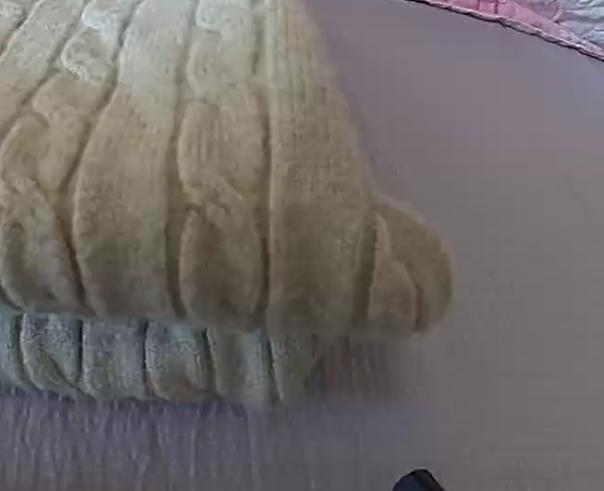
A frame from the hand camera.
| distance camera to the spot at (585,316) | 17.1 cm |
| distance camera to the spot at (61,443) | 10.9 cm |
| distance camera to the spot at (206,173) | 7.8 cm |
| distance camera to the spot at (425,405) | 13.5 cm |
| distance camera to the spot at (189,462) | 11.4 cm |
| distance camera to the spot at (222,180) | 7.8 cm |
